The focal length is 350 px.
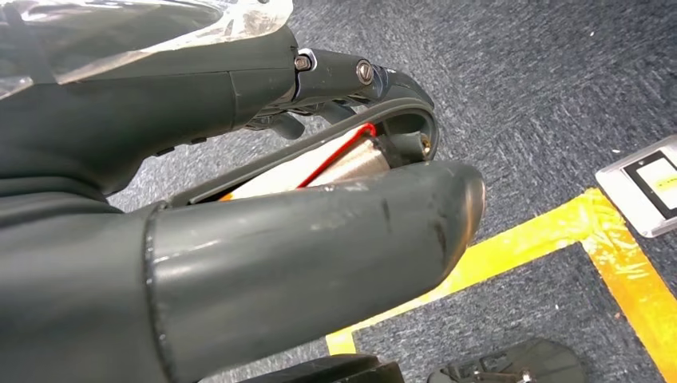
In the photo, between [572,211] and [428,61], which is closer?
[572,211]

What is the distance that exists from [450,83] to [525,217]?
258mm

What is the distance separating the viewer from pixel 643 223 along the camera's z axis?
0.40 metres

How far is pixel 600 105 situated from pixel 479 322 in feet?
1.10

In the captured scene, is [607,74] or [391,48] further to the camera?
[391,48]

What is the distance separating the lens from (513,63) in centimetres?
53.7

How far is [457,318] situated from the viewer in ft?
1.57

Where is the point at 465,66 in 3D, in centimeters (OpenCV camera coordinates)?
(21.1, -21.6, 57.7)

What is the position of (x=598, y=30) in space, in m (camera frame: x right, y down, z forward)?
(0.369, -0.235, 0.487)

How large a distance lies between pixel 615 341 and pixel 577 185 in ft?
0.62

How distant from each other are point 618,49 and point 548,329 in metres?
0.39

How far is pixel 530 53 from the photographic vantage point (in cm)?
52.8

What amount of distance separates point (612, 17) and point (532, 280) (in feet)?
1.27

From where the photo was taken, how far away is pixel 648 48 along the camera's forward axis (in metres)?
0.45

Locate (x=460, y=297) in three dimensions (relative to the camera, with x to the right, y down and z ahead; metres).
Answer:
(0.168, 0.145, 0.484)

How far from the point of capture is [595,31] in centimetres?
48.9

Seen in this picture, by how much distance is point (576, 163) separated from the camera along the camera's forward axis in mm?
455

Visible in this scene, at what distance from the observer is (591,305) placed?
40.6cm

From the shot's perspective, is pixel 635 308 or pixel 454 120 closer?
pixel 635 308

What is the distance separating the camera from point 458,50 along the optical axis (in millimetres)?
593

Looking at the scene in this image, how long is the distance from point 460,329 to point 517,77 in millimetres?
386
